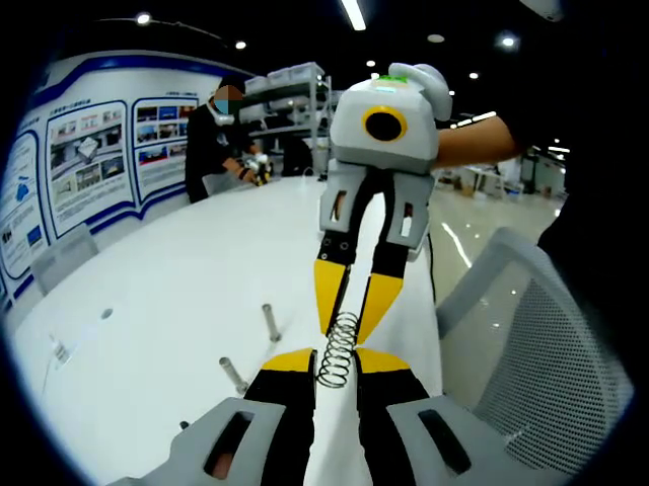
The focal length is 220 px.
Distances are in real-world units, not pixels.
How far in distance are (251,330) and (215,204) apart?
97.1 centimetres

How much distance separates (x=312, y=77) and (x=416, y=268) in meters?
2.271

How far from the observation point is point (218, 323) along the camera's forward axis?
28.5 centimetres

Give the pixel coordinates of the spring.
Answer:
(340,350)

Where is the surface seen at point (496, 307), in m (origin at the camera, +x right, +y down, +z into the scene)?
(0.210, 0.075, 0.207)

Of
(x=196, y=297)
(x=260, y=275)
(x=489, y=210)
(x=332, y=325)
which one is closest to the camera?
(x=332, y=325)

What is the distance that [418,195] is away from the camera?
5.71 inches

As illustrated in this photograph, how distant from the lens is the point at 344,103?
0.112m

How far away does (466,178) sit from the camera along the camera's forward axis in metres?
4.397

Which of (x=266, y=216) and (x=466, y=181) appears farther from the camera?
(x=466, y=181)

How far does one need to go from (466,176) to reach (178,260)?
573.8 cm

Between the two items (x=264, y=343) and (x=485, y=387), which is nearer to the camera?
(x=485, y=387)

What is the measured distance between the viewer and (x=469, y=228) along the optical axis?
267.7 cm

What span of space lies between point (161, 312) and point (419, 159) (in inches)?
17.29

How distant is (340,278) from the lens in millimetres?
134

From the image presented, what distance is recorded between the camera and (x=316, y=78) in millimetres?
1807

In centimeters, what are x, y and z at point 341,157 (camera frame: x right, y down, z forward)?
(0.8, -7.0, 15.4)

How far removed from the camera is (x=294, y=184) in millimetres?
1355
